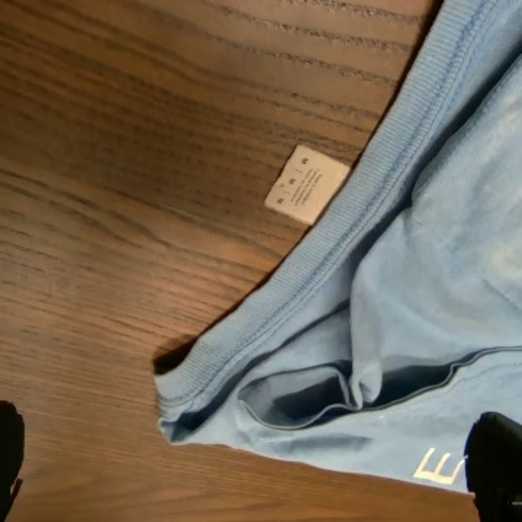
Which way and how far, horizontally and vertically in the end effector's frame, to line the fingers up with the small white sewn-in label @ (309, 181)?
You'd move 2.3 cm to the right and 2.2 cm up.
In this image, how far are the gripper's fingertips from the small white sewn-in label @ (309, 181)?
10.5 cm from the fingertips.
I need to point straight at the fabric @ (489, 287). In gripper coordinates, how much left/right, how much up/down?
Aligning the claw with the fabric @ (489, 287) in the gripper's frame takes 10.4 cm to the right and 2.7 cm down.
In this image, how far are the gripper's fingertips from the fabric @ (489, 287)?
15.1 cm from the fingertips.
